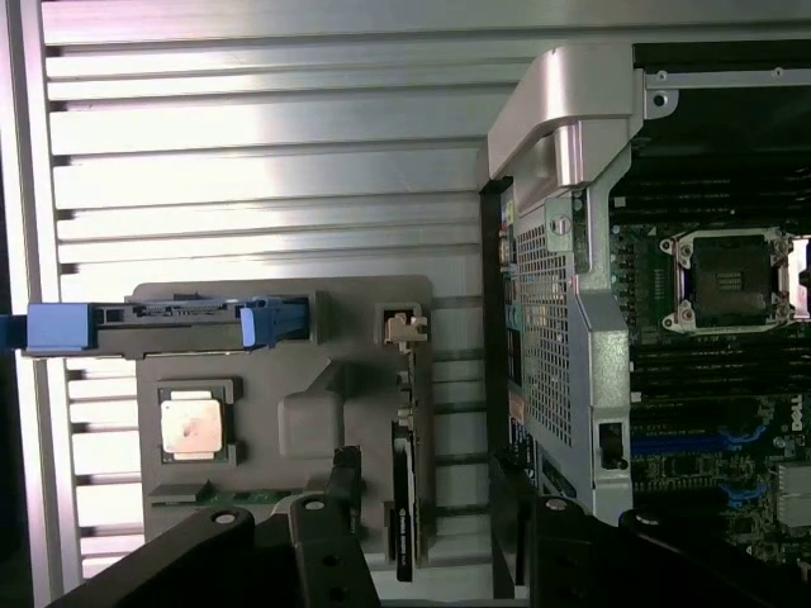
how wide would u say the cpu socket located at <730, 272> is
In millimetres, please. No need to be exact. Leave out the unit. 82
Estimate the distance from the camera to the cpu socket located at <730, 272>. In millimetres, please. No need to be exact. Leave out the unit. 358
